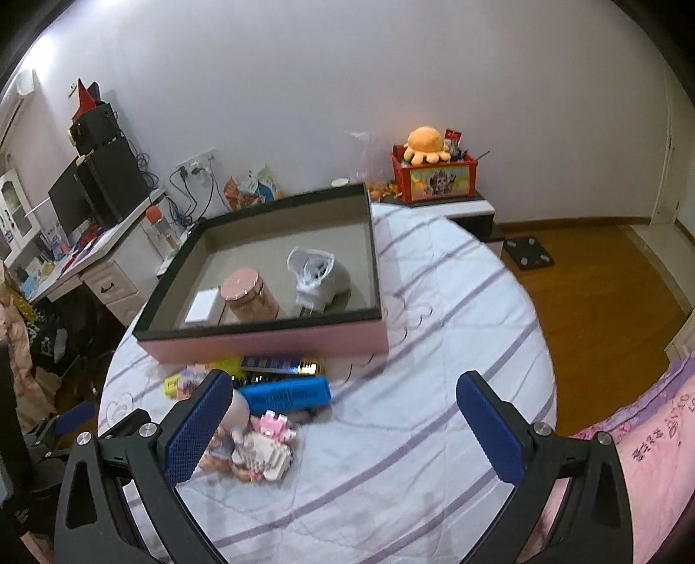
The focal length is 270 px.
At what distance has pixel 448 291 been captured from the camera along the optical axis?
263mm

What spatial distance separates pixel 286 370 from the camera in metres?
0.224

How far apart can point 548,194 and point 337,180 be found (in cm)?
125.8

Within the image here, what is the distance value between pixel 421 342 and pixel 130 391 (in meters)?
0.354

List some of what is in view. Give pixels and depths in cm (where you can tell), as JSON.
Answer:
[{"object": "pink quilt", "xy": [652, 434]}, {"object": "red crate", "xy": [435, 180], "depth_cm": 94.4}, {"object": "orange plush", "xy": [426, 143], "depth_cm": 87.2}]

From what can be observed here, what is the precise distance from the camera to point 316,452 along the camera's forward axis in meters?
0.183

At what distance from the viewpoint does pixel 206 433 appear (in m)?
0.080

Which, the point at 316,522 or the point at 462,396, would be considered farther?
the point at 316,522

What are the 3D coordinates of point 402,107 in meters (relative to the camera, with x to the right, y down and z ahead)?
(0.254, -0.808, 0.909)

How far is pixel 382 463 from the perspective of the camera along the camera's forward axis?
167 mm

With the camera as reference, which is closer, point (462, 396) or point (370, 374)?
point (462, 396)

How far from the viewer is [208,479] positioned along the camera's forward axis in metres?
0.173

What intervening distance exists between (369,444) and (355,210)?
311 mm

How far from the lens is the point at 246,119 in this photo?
929mm

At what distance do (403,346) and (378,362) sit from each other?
0.027 metres

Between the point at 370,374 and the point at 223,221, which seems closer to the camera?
the point at 370,374

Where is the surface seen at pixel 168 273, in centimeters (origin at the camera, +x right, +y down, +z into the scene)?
(-24.4, -3.3, 31.9)

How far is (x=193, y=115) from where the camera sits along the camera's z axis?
87.0 centimetres
